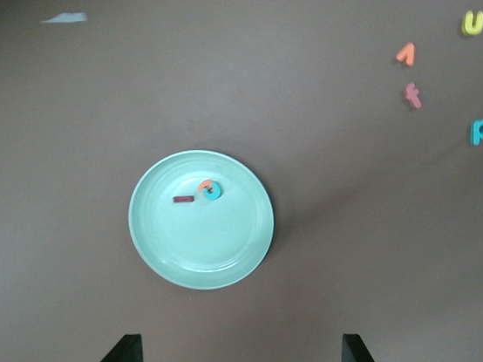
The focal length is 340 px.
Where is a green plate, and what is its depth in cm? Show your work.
Pixel: (200, 249)
Edge pixels: (128, 219), (274, 219)
Size in the image = 274 - 128 = 146 px
True size ≈ 19.9 cm
Distance from the camera = focal length · true size / size in the image = 340 · 19.9 / 146 = 46.3 cm
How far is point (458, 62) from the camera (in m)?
0.44
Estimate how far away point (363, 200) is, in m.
0.48
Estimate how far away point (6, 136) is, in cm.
45.6
